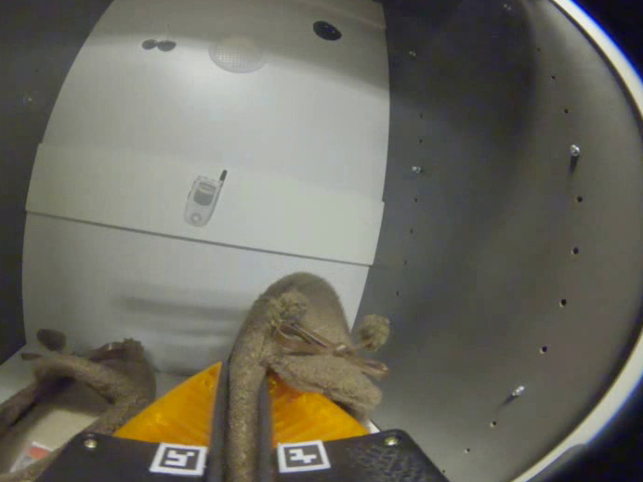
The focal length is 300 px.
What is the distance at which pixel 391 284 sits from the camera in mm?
276

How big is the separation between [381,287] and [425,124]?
182mm

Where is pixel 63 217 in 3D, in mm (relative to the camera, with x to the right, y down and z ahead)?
(-213, -24, 188)

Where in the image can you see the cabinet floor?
(3, 384)

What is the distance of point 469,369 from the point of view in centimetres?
16.9

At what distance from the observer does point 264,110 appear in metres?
0.258

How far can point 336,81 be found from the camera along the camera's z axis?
29.0 cm

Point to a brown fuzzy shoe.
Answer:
(294,335)

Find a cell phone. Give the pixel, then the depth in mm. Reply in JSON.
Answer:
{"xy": [203, 200], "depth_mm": 239}

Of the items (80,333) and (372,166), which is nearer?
(80,333)

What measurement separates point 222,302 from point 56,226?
0.170m

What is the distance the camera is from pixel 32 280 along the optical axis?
17.8cm

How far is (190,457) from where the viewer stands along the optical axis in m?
0.055

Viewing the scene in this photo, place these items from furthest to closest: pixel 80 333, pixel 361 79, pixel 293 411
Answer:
pixel 361 79 → pixel 80 333 → pixel 293 411

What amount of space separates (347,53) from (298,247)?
267 mm

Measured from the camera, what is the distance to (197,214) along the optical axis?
238 mm

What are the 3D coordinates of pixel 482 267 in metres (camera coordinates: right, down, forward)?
(0.111, 0.020, 0.186)

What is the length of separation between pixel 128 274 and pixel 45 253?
84 millimetres

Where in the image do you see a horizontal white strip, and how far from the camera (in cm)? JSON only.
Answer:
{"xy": [109, 189], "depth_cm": 20.4}

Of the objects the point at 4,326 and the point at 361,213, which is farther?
the point at 361,213

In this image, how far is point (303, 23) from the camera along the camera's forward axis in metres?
0.272
